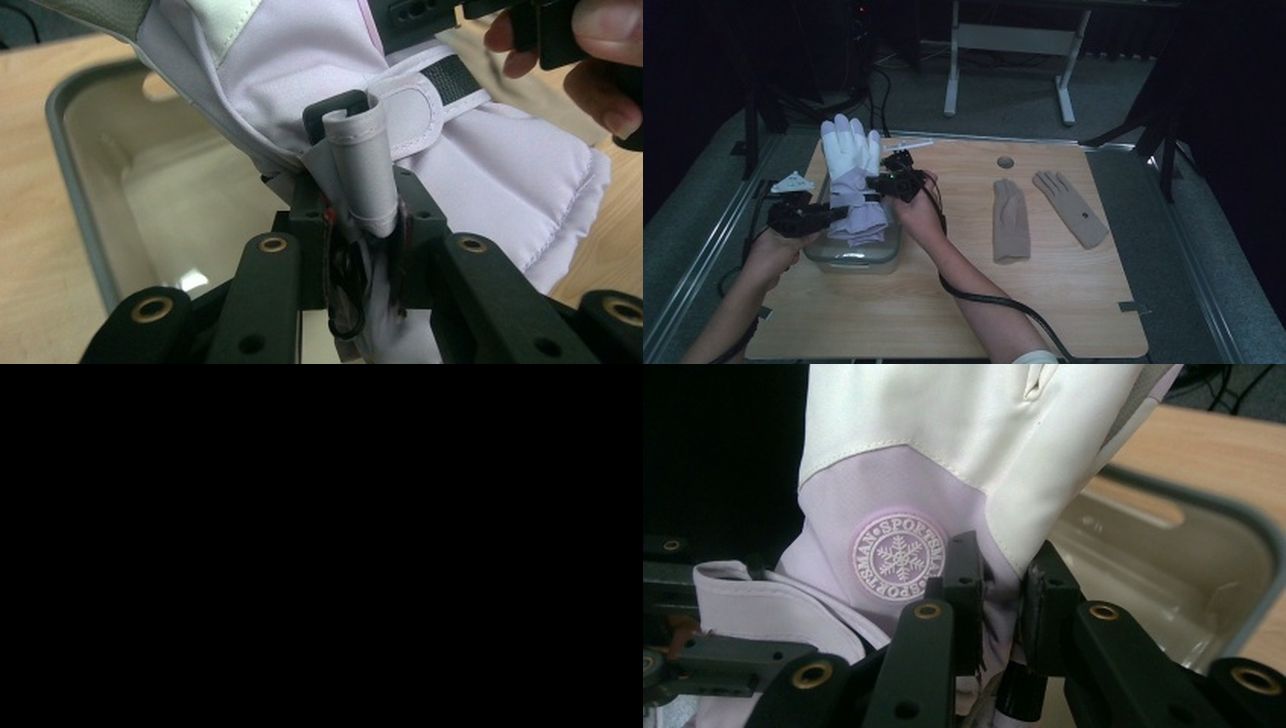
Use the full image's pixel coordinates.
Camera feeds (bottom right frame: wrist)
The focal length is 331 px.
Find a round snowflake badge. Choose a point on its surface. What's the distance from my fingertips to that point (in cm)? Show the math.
Where the fingertips would meet: pixel (989, 565), depth ≈ 11.2 cm
Round snowflake badge: pixel (899, 558), depth ≈ 10.2 cm
Forward = object depth - fingertip depth = 10.2 - 11.2 = -1.0 cm
Right of the fingertips ≈ -2.9 cm
Down from the fingertips ≈ -0.2 cm
Distance = √(forward² + right² + down²) = √((-1.0)² + (-2.9)² + (-0.2)²) = 3.1 cm
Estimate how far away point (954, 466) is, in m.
0.098
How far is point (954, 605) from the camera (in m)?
0.075
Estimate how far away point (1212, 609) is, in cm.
21.6
